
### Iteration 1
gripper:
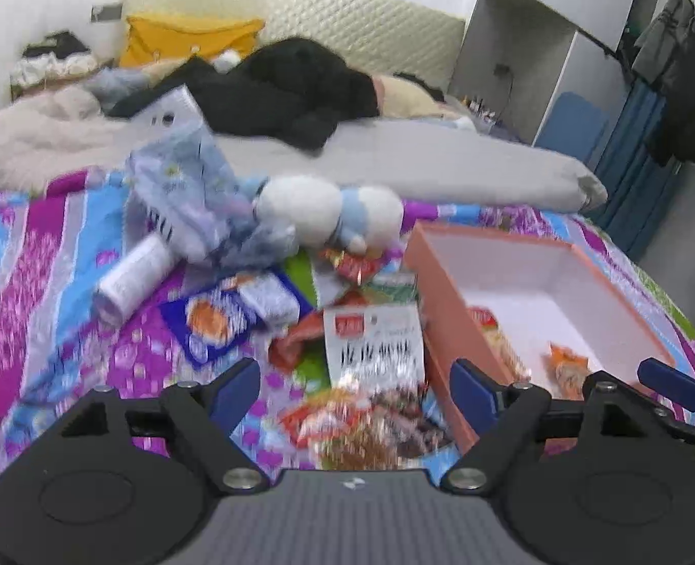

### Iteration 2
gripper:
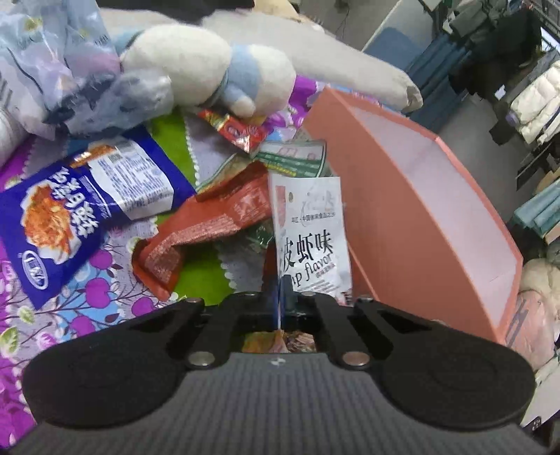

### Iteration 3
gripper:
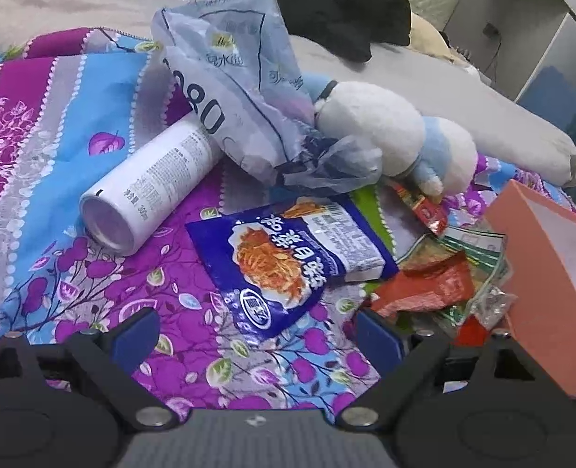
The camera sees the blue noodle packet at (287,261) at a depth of 28.4 cm.
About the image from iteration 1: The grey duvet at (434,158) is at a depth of 89.9 cm.
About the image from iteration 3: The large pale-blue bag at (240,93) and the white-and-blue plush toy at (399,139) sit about 19.2 cm from each other.
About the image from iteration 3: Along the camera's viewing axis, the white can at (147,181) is 24.0 cm out.
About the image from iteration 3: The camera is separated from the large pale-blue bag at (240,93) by 27.0 cm.
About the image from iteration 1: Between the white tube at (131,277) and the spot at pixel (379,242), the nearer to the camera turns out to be the white tube at (131,277).
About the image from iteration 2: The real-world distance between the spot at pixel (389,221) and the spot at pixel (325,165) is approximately 9.4 cm.
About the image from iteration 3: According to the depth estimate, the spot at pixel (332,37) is 59.6 cm from the camera.
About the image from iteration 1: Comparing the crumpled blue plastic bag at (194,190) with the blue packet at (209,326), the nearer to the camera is the blue packet.
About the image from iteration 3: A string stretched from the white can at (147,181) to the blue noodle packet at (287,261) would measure 12.6 cm.
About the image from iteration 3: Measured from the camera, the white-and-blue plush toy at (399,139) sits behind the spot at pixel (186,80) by 8.5 cm.
